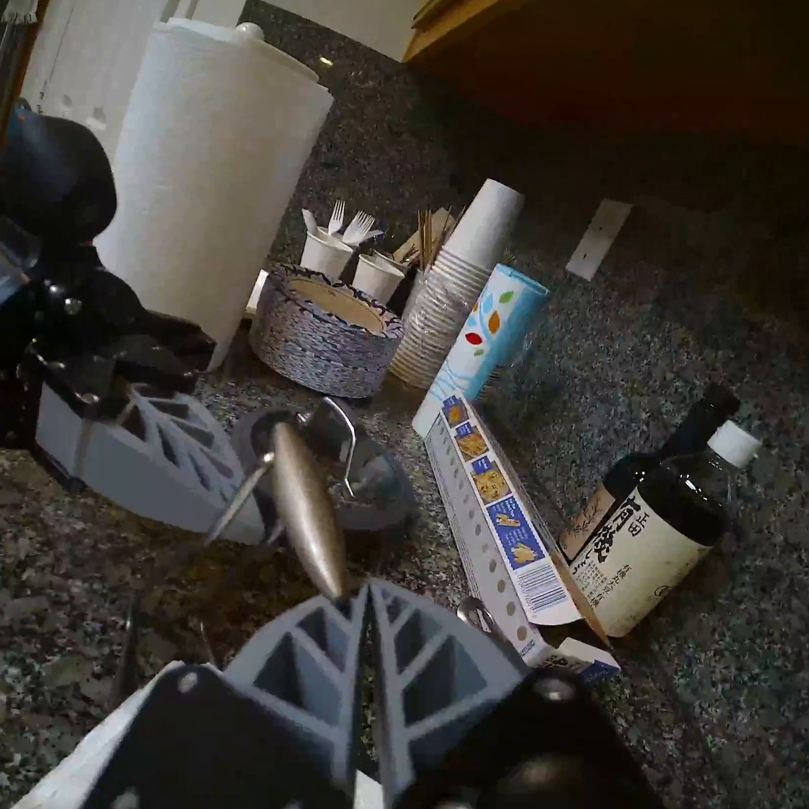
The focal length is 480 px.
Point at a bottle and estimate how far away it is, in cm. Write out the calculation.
Position in the image: (670, 520)
Edges: (632, 489), (702, 556)
Size in pixels = sqrt((702 - 632)**2 + (556 - 489)**2) = 97 px
True size ~ 6.6 cm
Distance = focal length * true size / size in pixels = 480 * 6.6 / 97 = 32.7 cm
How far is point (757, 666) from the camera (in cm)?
31.4
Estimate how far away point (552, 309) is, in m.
0.685
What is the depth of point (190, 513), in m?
0.151
